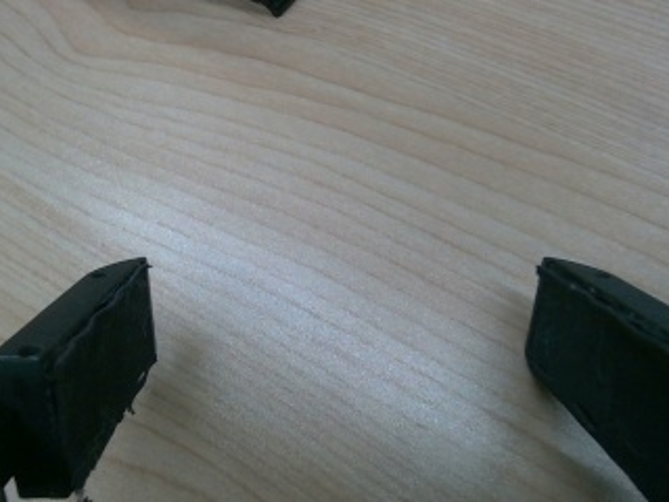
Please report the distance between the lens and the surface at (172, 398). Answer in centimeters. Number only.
10.0
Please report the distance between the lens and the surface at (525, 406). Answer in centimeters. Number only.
9.9
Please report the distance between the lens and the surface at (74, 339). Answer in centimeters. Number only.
6.2
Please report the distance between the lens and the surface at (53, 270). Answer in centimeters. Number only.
11.3
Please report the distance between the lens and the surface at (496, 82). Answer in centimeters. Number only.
13.4
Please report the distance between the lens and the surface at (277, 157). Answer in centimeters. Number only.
12.5
